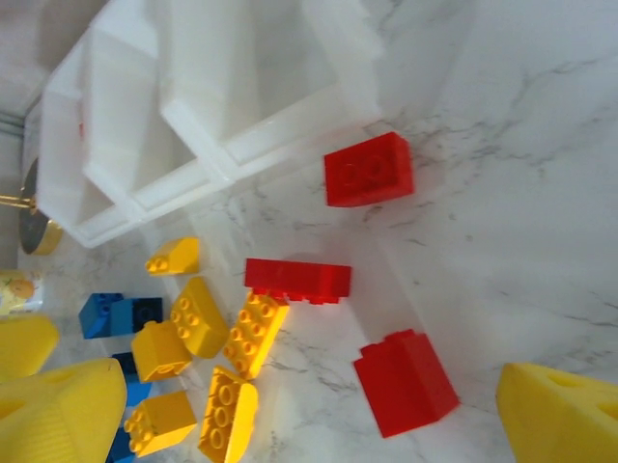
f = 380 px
To be in the horizontal centre of the wrist-camera image, the yellow brick seen at (159, 423) would need to be nudged to the right.
For the red lego seen at (407, 385) to get to the yellow lego seen at (233, 395), it must be dragged across the image to the left.
Distance to the camera of the yellow brick seen at (159, 423), compared with the red lego seen at (407, 385): farther.
In terms of distance from the viewer, the red lego seen at (407, 385) is, compared with the yellow lego seen at (233, 395), closer.
